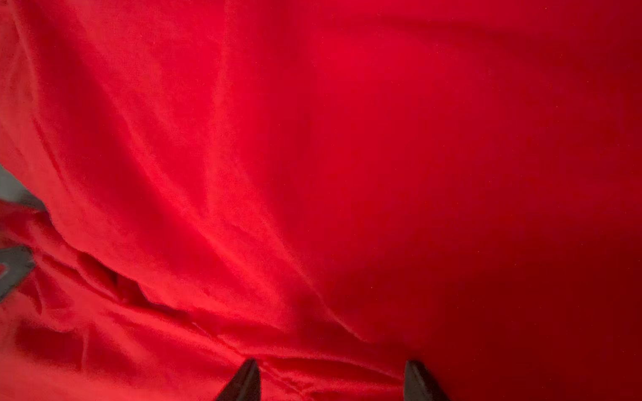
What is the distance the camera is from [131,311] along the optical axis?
0.478 ft

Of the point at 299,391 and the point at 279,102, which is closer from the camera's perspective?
the point at 279,102

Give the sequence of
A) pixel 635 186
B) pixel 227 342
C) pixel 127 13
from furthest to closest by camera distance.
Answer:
1. pixel 227 342
2. pixel 127 13
3. pixel 635 186

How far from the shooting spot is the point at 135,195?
0.408 ft

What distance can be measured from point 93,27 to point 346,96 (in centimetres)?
10.4

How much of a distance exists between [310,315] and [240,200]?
0.161 feet

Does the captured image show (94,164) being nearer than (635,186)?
No

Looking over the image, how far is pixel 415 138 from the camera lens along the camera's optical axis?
8.2 centimetres

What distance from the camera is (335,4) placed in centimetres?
8.0

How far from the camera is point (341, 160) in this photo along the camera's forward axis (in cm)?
9.0

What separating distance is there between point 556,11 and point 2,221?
0.332 metres

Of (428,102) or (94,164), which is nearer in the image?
(428,102)

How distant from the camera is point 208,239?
0.116 metres

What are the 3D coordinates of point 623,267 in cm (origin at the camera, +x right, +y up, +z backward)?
(7.7, -1.6, -6.7)

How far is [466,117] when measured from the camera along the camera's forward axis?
0.248 feet

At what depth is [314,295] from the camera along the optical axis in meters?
0.106

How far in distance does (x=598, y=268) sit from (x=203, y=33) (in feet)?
0.435

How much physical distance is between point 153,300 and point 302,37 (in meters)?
0.130

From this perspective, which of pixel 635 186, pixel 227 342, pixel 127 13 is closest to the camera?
pixel 635 186

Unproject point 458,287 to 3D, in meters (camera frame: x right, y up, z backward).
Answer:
(0.044, -0.026, -0.086)

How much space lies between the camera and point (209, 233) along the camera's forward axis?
0.375 feet

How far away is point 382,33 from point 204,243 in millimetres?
97

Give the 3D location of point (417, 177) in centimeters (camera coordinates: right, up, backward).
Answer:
(2.9, 0.6, -8.4)
